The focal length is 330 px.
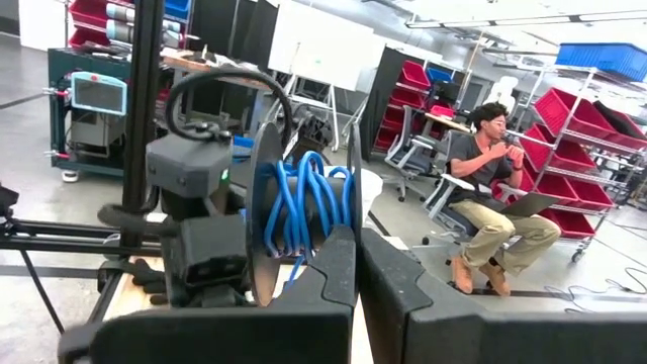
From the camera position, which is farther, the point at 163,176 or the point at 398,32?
the point at 398,32

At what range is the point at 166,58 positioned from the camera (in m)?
2.156

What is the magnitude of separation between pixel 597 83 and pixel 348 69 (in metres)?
3.056

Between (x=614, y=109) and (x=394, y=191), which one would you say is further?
(x=394, y=191)

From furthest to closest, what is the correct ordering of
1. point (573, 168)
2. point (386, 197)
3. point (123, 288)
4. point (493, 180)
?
point (386, 197), point (573, 168), point (493, 180), point (123, 288)

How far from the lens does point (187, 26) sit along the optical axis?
11.873 ft

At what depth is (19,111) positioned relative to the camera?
3095 millimetres

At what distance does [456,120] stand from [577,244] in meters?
1.907

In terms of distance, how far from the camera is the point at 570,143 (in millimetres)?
2876

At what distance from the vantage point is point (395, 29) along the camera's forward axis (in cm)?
535.6

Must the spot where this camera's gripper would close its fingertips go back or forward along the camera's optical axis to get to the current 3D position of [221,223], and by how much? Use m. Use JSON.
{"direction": "forward", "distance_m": 0.155}

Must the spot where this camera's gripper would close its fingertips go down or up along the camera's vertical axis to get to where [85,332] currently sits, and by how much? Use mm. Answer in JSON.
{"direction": "down", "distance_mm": 74}

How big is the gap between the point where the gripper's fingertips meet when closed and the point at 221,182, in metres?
0.204

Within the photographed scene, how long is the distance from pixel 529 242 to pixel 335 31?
3.785m

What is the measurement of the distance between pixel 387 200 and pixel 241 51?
2448mm

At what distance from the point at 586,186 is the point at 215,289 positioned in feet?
12.947

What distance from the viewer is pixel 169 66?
85.34 inches

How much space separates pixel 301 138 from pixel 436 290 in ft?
1.510

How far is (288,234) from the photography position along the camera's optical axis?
11.9 cm

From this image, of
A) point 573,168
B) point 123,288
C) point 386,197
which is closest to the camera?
point 123,288

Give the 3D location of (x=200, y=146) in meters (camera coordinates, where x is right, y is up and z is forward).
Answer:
(-0.107, 0.032, 0.282)

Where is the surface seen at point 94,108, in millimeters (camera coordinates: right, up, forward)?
(-1464, 475, 2054)

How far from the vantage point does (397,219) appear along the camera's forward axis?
10.656ft

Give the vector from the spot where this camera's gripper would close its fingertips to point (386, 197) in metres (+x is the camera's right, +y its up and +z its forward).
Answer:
(0.689, -0.143, 3.617)

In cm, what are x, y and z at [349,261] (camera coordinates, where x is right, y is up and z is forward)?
(0.6, -1.9, 7.8)

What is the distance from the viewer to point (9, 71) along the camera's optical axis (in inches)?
161.29

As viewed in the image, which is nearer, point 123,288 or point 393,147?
point 123,288
